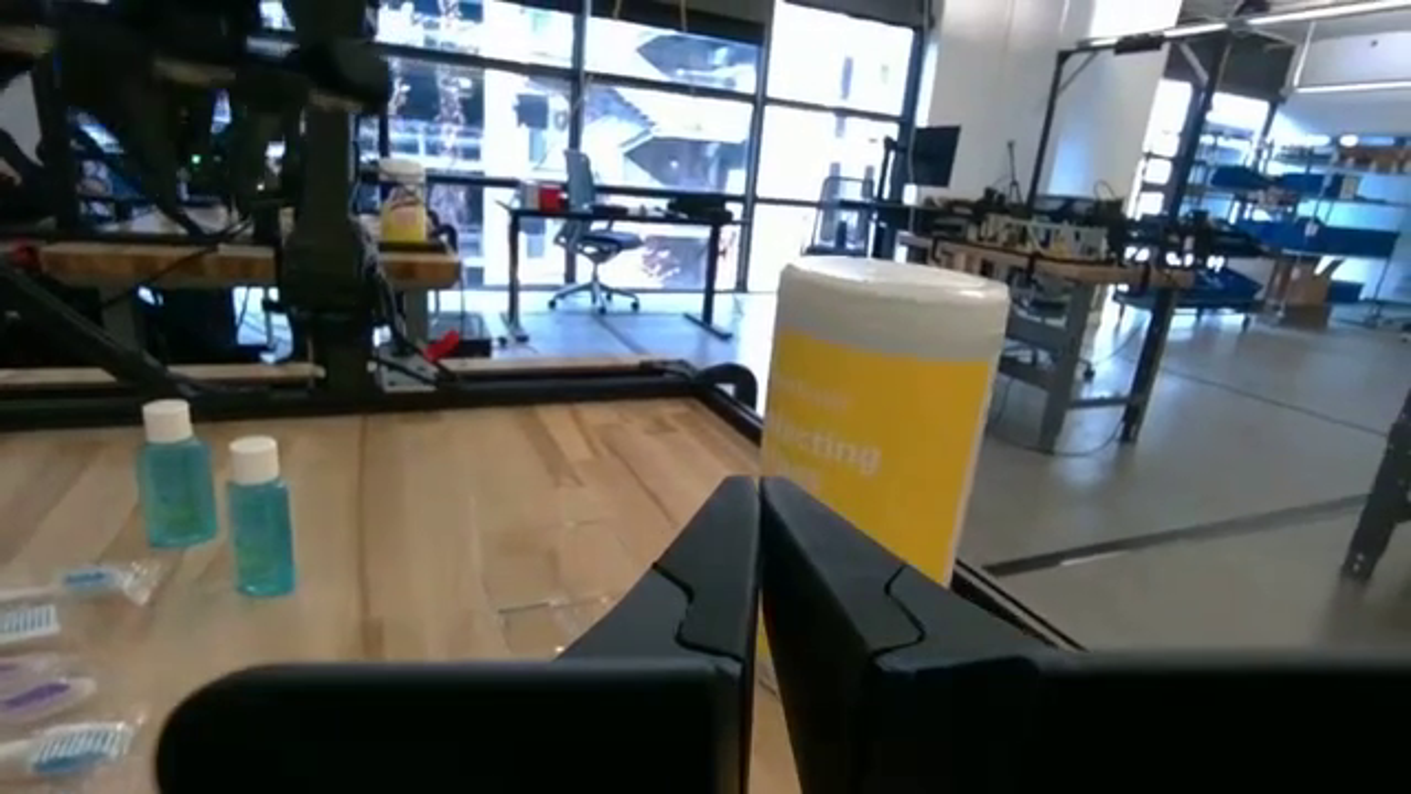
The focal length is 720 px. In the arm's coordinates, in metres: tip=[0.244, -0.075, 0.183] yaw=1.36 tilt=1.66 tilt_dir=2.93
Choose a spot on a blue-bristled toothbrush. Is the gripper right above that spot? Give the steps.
Blue-bristled toothbrush: pixel (67, 750)
Spot straight below the gripper: below the picture
Offset right in the picture: about -0.258 m
Offset up in the picture: about 0.140 m
Picture right, in the arm's axes = (cos(yaw), sin(yaw)) = (cos(1.36), sin(1.36)) = (0.209, 0.978)
Picture up, in the arm's axes = (-sin(yaw), cos(yaw)) = (-0.978, 0.209)
Move = offset right * picture right + offset up * picture up = -0.258 * (0.209, 0.978) + 0.140 * (-0.978, 0.209) = (-0.191, -0.223) m
New position = tip + move = (0.244, -0.075) + (-0.191, -0.223) = (0.053, -0.298) m
Distance to move = sqrt((-0.191)^2 + (-0.223)^2) = 0.294 m
Lined up (within 0.02 m)? 0.294 >= 0.02, so no
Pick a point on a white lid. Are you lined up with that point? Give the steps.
White lid: pixel (248, 459)
Spot straight below the gripper: below the picture
Offset right in the picture: about -0.244 m
Offset up in the picture: about 0.252 m
Picture right, in the arm's axes = (cos(yaw), sin(yaw)) = (cos(1.36), sin(1.36)) = (0.209, 0.978)
Picture up, in the arm's axes = (-sin(yaw), cos(yaw)) = (-0.978, 0.209)
Move = offset right * picture right + offset up * picture up = -0.244 * (0.209, 0.978) + 0.252 * (-0.978, 0.209) = (-0.297, -0.186) m
New position = tip + move = (0.244, -0.075) + (-0.297, -0.186) = (-0.053, -0.261) m
Distance to move = sqrt((-0.297)^2 + (-0.186)^2) = 0.350 m
Lined up (within 0.02 m)? 0.350 >= 0.02, so no
